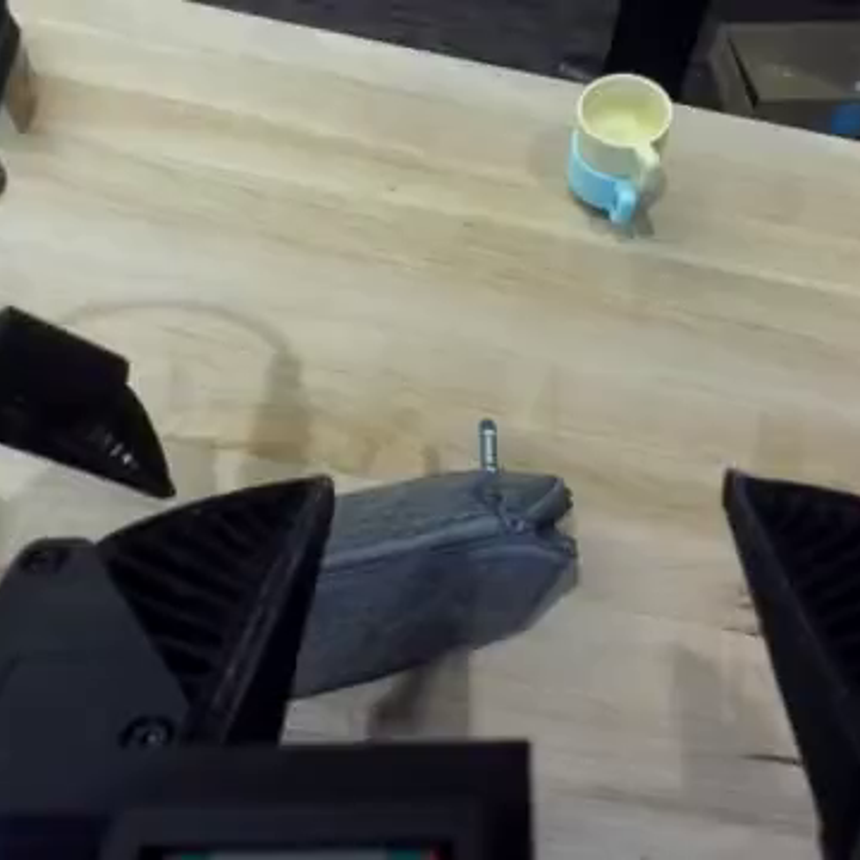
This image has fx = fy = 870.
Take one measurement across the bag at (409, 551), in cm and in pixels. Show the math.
Physical span ≈ 8.7 cm
Opposite edges: (376, 486), (460, 650)
Span in pixels = sqrt((460 - 376)^2 + (650 - 486)^2) = 184 px
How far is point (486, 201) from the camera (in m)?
0.558
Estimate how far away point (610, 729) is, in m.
0.431
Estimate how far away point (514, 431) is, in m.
0.493
